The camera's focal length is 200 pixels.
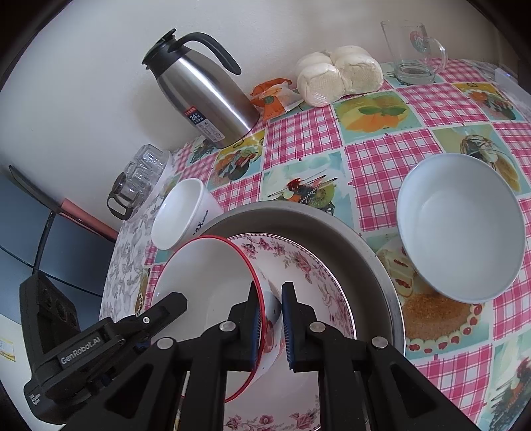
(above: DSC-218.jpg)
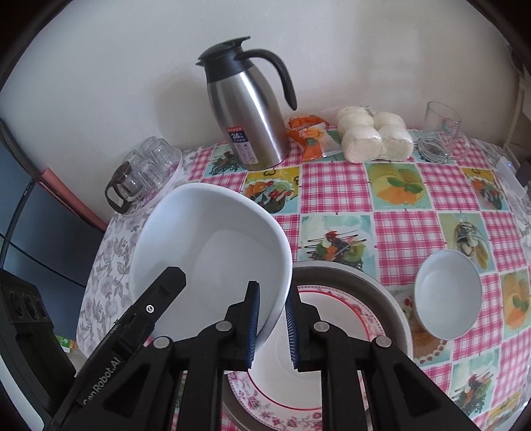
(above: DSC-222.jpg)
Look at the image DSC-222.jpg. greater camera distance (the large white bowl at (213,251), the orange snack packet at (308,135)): orange snack packet
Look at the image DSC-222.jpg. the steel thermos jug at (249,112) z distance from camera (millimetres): 315
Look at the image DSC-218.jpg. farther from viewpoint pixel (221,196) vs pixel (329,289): pixel (221,196)
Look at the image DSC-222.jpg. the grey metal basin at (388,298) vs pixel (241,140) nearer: grey metal basin at (388,298)
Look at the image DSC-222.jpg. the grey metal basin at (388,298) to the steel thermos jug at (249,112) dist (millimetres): 354
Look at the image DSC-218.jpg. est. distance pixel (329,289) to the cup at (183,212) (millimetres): 275
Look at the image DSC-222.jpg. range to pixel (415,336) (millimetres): 196
